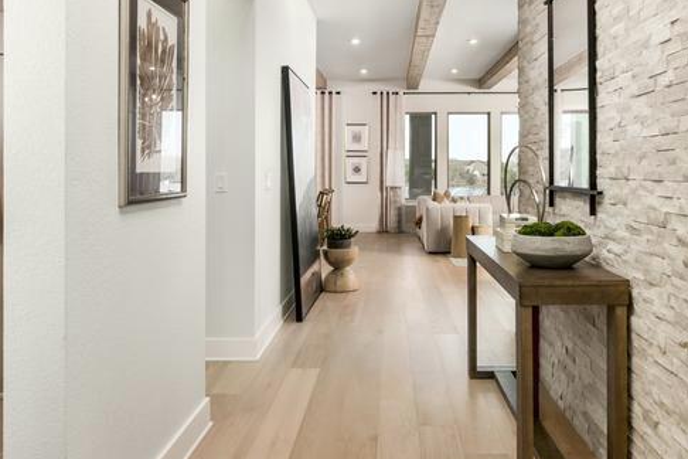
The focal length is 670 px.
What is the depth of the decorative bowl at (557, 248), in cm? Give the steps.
Endpoints: (510, 248), (593, 251)
Physical size ~ 29.9 cm
Size in pixels = sqrt((593 - 510)**2 + (251 - 248)**2) = 83 px
Depth = focal length * physical size / size in pixels = 670 * 29.9 / 83 = 241.4 cm
